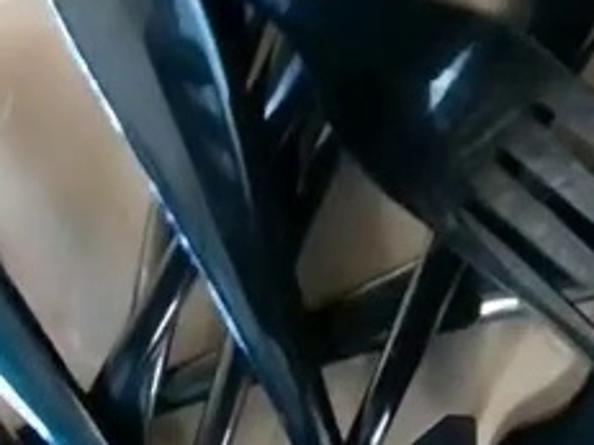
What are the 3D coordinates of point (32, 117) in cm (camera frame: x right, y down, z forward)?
(-3.1, -1.2, 11.4)

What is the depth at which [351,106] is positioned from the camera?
8.8cm

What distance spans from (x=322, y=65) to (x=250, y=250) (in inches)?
0.85

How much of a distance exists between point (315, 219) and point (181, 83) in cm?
2.2

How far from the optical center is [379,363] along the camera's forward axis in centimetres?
10.3

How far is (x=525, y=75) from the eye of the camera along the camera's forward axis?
8.1 cm

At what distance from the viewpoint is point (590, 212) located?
3.26 inches

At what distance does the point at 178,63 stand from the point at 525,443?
0.201 feet

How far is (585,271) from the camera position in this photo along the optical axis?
0.09 meters

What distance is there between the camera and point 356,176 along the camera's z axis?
0.323 feet

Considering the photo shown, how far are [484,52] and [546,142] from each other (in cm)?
1.1

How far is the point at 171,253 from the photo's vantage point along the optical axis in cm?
10.6

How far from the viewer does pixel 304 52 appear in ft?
0.29

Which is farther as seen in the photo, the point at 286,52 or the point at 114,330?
the point at 114,330

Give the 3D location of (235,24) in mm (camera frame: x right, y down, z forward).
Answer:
(-6, -20, 92)

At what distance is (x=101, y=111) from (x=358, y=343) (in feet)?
0.14

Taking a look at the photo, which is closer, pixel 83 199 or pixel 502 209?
pixel 502 209

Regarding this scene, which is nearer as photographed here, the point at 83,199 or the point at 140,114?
the point at 140,114

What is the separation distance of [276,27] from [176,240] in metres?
0.03

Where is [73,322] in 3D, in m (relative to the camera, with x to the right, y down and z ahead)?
(-0.028, 0.013, 0.118)

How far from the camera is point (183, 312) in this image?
4.35 inches
